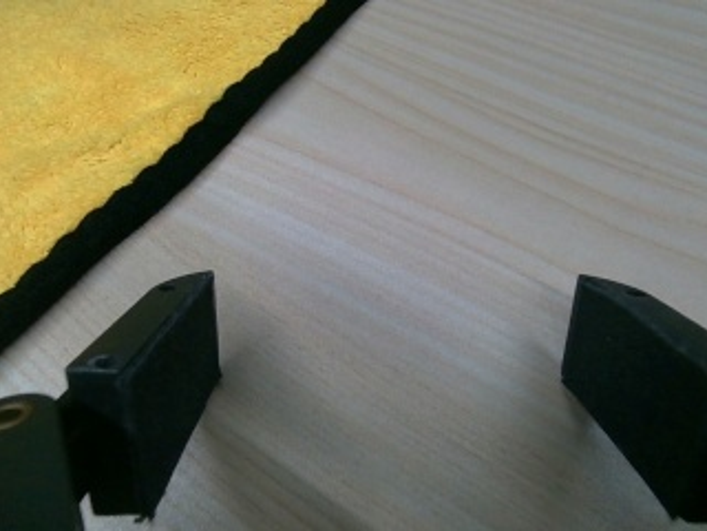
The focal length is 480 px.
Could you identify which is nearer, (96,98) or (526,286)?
(526,286)

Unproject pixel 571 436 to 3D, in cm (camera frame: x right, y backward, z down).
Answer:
(4.4, -9.7, 3.5)

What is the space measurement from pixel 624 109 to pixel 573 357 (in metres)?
0.090

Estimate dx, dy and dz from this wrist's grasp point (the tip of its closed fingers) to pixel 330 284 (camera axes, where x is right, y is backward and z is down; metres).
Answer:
(-0.012, -0.001, -0.004)

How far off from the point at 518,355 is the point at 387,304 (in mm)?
31

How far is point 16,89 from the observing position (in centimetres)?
13.9

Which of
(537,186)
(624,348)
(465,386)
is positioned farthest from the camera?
(537,186)

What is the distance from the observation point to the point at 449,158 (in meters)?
0.133

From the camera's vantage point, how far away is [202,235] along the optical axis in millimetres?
119

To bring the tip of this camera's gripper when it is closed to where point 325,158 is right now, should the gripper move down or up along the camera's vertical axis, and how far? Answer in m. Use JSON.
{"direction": "up", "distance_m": 0.038}

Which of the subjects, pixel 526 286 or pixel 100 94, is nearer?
pixel 526 286

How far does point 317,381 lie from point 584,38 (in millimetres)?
144

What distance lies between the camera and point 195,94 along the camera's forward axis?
0.465ft

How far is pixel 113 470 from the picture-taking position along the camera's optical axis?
0.060 metres

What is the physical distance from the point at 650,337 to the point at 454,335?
43 millimetres

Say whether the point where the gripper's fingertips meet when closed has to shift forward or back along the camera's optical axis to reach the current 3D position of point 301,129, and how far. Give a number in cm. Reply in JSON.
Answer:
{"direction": "forward", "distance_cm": 2.5}

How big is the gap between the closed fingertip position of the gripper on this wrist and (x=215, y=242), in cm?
4.4

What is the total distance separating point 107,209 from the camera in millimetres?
120

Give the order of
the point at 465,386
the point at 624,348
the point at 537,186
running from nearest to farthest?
the point at 624,348
the point at 465,386
the point at 537,186

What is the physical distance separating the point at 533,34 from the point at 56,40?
0.512 ft

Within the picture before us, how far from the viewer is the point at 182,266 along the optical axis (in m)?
0.115

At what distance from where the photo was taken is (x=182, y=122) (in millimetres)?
135

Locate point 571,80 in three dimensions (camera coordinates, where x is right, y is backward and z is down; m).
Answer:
(0.068, -0.150, -0.057)

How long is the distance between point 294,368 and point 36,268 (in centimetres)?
6.6

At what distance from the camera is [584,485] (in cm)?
9.3

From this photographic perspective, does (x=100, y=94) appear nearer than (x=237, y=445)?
No

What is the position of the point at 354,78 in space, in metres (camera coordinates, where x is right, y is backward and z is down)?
(0.000, -0.149, -0.058)
